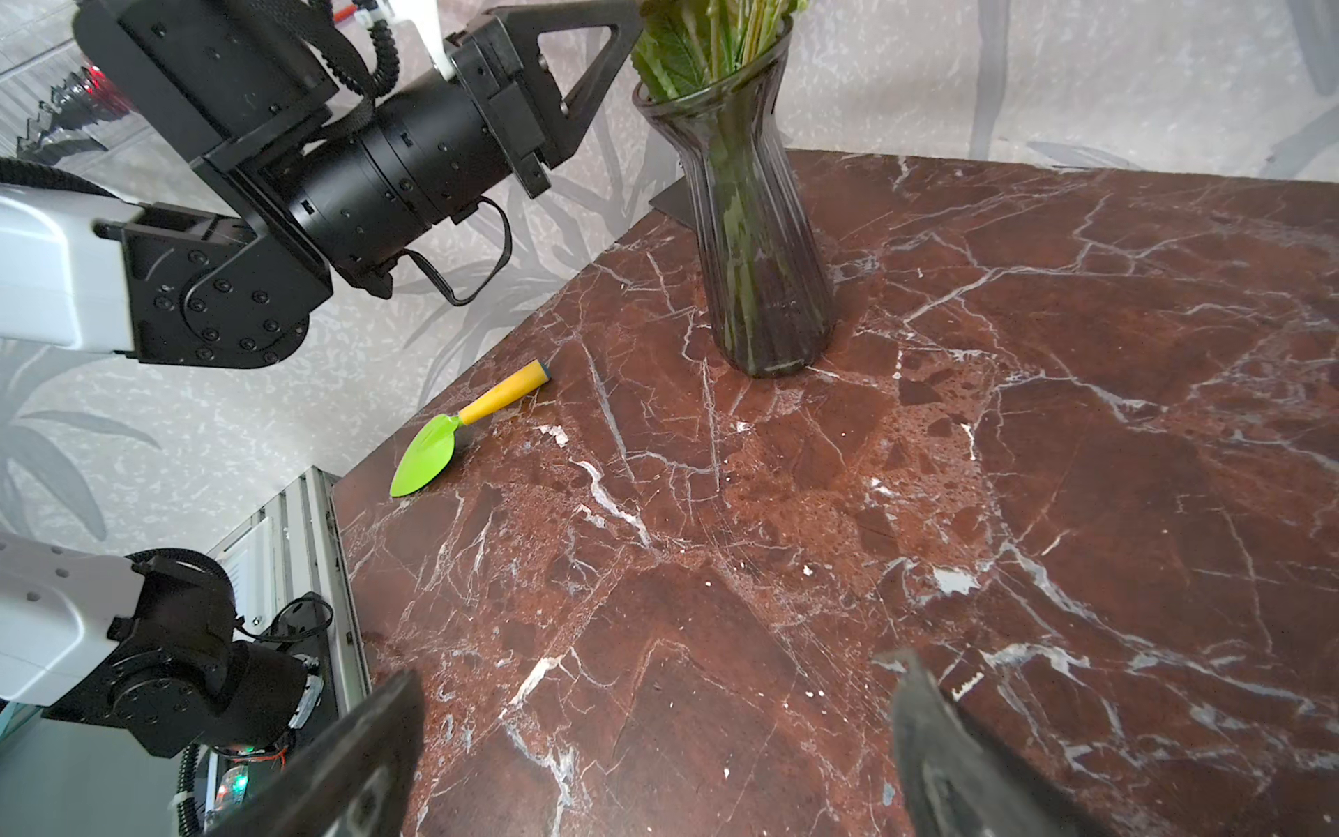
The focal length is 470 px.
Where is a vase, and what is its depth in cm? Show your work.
Location: (764, 277)
Opposite edges: (719, 81), (812, 361)
Size in pixels = √((812 - 719)² + (361 - 81)²) = 295 px
Physical size ≈ 20.4 cm
Depth = focal length × physical size / size in pixels = 470 × 20.4 / 295 = 32.5 cm
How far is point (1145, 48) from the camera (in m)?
0.355
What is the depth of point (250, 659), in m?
0.342
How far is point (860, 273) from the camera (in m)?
0.436
